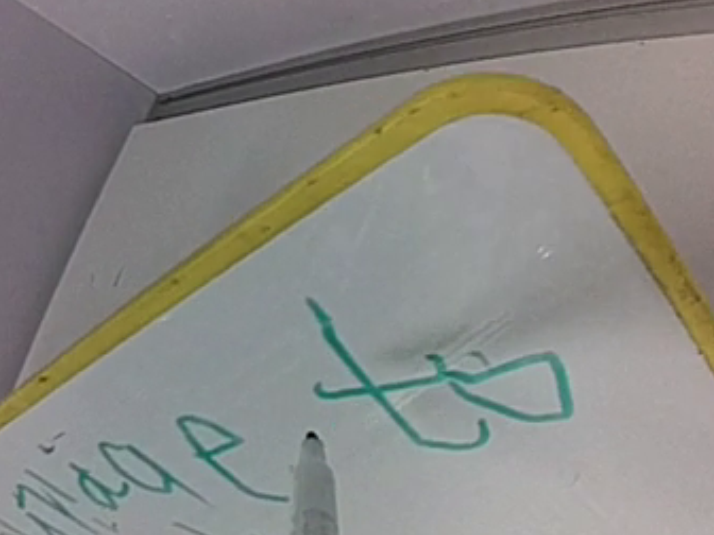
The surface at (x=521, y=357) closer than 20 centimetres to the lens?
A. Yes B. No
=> A
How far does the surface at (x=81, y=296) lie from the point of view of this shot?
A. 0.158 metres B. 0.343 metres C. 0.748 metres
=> C
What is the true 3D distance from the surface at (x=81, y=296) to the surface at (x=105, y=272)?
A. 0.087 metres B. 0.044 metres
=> B
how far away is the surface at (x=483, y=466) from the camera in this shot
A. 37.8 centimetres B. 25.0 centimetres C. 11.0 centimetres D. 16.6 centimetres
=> D
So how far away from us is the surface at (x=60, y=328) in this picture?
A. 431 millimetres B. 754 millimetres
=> B
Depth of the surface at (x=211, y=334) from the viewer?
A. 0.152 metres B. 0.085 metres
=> A
